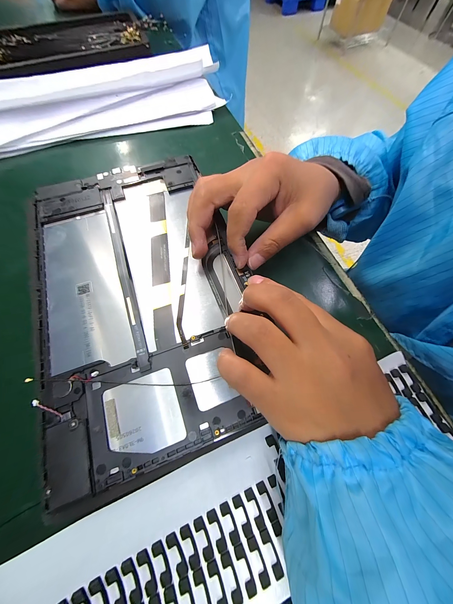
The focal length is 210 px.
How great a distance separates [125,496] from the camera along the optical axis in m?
0.12

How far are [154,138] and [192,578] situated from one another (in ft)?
1.28

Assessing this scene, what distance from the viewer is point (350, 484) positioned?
8.4 centimetres

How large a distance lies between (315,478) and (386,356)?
111 millimetres

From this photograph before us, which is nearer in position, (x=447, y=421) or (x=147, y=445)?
(x=147, y=445)

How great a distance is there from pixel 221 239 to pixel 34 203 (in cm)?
16.8

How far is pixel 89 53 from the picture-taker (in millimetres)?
316

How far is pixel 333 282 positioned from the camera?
19.1cm

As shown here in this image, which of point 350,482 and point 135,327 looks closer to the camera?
point 350,482

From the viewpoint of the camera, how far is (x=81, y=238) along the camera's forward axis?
17.6 cm

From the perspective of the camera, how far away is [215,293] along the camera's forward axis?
0.16 meters

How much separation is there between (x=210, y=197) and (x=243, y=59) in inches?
29.27

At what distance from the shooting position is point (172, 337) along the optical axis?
5.64 inches

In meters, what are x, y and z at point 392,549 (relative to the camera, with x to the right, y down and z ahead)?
(0.055, 0.083, 0.071)

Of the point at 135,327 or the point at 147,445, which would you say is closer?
the point at 147,445

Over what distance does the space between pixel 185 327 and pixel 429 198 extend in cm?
19.1

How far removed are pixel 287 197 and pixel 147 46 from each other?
15.80 inches

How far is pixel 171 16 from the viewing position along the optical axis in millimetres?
409

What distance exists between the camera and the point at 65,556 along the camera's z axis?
0.11m

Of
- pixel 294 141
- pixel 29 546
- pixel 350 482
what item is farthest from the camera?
pixel 294 141

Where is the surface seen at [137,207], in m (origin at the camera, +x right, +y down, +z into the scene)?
(-0.080, -0.084, 0.190)

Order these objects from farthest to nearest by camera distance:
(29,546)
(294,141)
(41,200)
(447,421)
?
(294,141) > (41,200) > (447,421) > (29,546)

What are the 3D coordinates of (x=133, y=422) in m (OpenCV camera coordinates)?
(-0.054, 0.070, 0.124)
